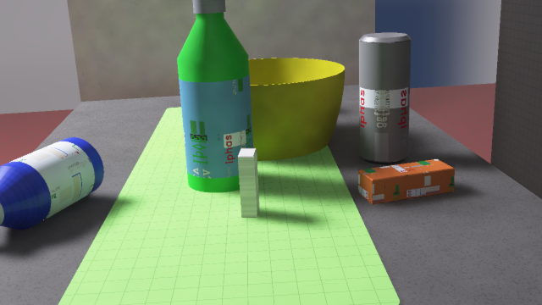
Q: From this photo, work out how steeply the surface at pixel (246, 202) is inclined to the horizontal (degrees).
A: 90
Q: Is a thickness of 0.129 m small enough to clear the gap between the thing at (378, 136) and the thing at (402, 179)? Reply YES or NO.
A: NO
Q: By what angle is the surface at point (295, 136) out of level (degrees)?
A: 73
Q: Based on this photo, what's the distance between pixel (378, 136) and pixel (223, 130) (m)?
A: 0.171
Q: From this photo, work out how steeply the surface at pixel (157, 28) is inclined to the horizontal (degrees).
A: 90
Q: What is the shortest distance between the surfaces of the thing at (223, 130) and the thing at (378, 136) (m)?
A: 0.122
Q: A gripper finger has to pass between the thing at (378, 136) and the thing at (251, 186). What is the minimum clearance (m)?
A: 0.162
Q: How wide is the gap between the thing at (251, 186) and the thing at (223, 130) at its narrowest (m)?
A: 0.046
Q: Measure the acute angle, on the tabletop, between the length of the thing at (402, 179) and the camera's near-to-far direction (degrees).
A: 75
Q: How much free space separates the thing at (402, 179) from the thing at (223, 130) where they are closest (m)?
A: 0.107
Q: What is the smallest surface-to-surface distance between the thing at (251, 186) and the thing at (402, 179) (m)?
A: 0.096
